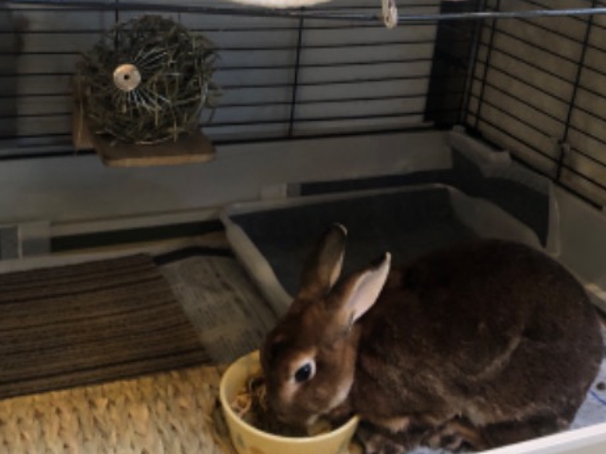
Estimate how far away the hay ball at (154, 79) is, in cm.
141.6
